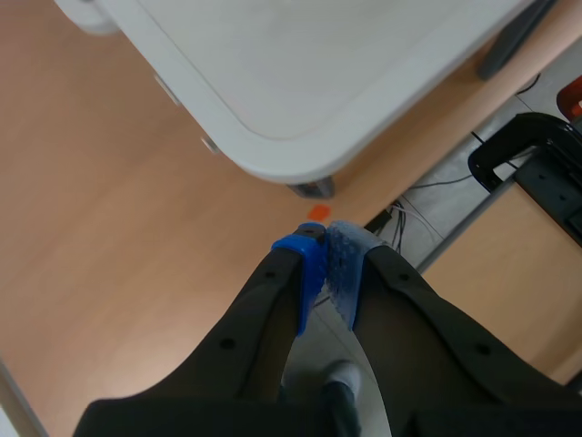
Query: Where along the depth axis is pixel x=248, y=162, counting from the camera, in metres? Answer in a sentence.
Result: Pixel x=248, y=162 is at a depth of 0.217 metres.
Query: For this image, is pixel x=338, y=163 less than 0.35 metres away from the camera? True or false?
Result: True
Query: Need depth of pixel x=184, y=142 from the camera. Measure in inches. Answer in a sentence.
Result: The z-distance from the camera to pixel x=184, y=142 is 18.7 inches.
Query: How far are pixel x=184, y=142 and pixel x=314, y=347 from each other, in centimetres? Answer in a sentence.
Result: The estimated distance from pixel x=314, y=347 to pixel x=184, y=142 is 86.5 centimetres.
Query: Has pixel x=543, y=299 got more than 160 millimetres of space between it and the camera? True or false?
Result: True
